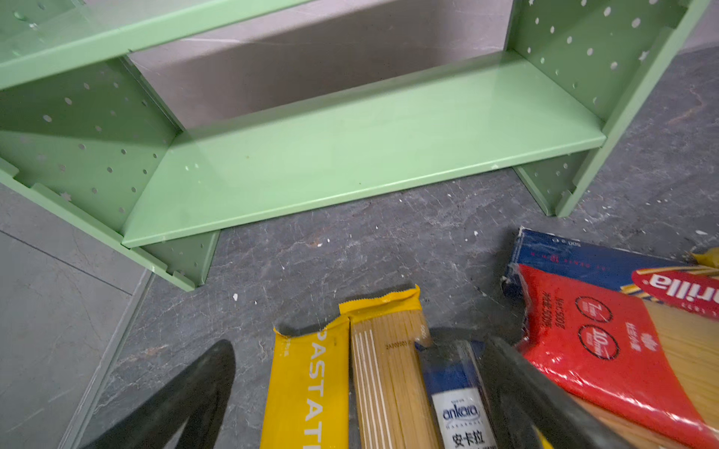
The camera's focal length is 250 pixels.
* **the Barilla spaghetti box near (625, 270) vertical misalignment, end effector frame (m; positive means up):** -0.057
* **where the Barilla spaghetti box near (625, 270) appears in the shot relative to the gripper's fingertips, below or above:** above
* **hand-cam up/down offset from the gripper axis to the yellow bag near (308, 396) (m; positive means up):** -0.160
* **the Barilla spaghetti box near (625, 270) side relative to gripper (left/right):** right
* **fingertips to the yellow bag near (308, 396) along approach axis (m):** 0.076
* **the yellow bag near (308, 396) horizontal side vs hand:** left
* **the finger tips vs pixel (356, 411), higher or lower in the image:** higher
